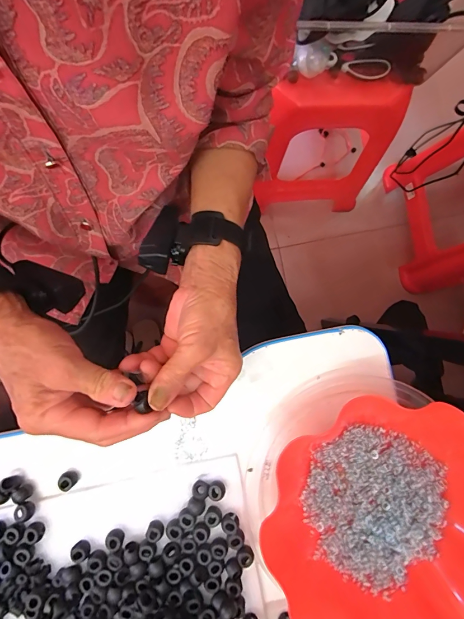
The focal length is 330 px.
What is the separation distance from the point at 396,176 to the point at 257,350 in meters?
0.831

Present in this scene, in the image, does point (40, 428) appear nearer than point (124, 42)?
No

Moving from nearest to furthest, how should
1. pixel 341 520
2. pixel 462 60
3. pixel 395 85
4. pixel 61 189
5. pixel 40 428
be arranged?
pixel 40 428
pixel 61 189
pixel 341 520
pixel 395 85
pixel 462 60

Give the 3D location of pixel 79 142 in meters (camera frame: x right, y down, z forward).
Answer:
(-0.120, -0.133, 0.261)

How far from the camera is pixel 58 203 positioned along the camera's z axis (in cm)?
30.9

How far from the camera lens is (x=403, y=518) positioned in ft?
1.100

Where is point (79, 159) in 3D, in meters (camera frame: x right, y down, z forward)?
(-0.127, -0.127, 0.278)

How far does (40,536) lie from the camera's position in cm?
35.1

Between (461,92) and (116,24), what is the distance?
1.014 meters

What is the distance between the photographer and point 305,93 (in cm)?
55.6

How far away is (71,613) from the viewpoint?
1.144 ft

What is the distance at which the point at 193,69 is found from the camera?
0.205 metres

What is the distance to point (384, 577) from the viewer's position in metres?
0.331

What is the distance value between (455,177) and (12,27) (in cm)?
127.9

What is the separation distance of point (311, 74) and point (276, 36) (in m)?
0.320

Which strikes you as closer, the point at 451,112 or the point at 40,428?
the point at 40,428

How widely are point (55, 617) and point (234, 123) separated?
496 mm

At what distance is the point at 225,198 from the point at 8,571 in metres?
0.413

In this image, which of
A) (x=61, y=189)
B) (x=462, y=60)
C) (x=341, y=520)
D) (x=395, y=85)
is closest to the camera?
(x=61, y=189)

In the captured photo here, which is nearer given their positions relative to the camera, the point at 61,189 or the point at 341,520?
the point at 61,189

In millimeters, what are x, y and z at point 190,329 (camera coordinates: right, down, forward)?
(-33, 15, 279)

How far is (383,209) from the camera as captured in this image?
97.9cm

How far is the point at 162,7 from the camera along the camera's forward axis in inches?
6.94
